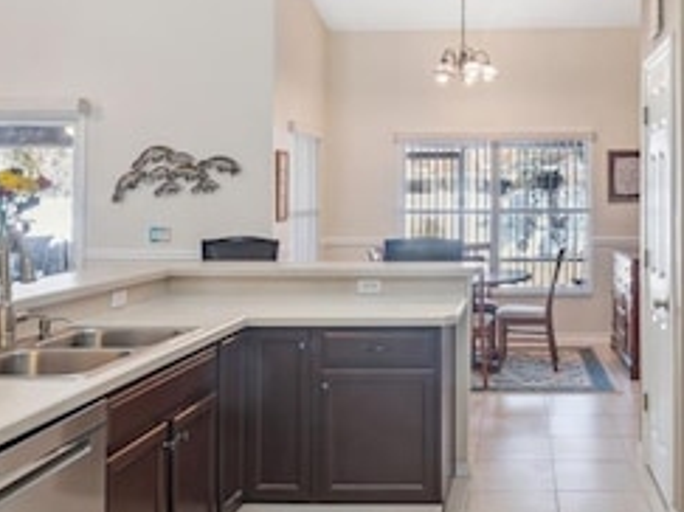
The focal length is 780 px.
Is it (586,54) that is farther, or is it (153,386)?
(586,54)

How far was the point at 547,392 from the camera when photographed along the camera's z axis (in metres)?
5.67

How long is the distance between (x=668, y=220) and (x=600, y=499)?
1.41 metres

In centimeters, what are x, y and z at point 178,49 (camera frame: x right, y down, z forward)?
(-117, -158, 614)

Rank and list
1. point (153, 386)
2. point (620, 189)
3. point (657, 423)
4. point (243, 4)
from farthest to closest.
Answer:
1. point (620, 189)
2. point (243, 4)
3. point (657, 423)
4. point (153, 386)

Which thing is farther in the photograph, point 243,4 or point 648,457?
point 243,4

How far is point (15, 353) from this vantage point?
298 centimetres

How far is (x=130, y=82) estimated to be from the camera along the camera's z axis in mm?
6235

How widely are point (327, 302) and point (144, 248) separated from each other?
2710mm

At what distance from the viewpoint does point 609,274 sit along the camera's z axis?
7.44m

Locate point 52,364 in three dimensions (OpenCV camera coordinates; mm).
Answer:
(-964, 361, 3051)

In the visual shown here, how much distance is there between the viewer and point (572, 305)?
24.8 ft

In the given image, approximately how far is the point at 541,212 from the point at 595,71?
1.54 m

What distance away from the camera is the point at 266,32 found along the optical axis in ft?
19.7

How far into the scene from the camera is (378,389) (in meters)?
3.49

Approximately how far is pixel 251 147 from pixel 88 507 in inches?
157

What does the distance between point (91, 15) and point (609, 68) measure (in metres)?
4.64

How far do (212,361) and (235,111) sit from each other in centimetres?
317

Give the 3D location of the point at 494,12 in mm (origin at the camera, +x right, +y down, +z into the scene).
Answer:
(1483, -2370, 7246)

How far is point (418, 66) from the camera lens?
7.80m

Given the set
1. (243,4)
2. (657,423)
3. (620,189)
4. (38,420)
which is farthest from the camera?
(620,189)

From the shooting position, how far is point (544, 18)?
726cm

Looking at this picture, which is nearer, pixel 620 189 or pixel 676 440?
pixel 676 440
